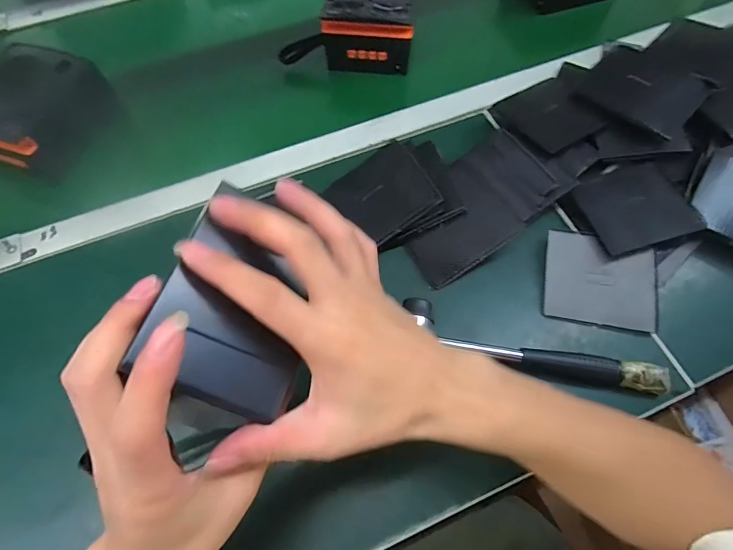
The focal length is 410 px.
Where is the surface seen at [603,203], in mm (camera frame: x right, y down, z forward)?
(267, -80, 456)

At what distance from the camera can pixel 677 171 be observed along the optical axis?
467 mm

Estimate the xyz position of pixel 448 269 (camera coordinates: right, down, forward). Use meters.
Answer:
(0.087, -0.006, 0.432)

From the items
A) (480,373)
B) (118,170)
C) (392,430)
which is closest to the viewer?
(392,430)

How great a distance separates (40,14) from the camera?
2.139 ft

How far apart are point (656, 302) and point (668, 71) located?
0.962ft

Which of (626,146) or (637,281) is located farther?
(626,146)

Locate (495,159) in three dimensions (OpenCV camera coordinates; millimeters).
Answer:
(148, -132, 465)

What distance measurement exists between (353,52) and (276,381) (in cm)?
49.2

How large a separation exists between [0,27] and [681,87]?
37.93 inches

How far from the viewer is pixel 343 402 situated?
0.209m

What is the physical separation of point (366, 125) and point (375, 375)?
1.333 feet

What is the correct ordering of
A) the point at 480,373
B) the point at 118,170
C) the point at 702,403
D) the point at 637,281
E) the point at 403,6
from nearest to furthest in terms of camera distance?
the point at 480,373 < the point at 637,281 < the point at 403,6 < the point at 118,170 < the point at 702,403

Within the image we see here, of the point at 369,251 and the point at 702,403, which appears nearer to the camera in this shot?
the point at 369,251

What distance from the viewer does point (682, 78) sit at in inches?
18.98

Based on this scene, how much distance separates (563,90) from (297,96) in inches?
14.64

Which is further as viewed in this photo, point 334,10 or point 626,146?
point 334,10

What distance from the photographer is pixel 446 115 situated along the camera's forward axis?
54.0cm

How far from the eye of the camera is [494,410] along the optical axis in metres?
0.238

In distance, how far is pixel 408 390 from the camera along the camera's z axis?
218mm

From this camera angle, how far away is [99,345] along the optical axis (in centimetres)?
18.0

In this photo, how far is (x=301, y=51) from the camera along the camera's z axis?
0.568 meters

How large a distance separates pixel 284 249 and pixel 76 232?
1.330ft
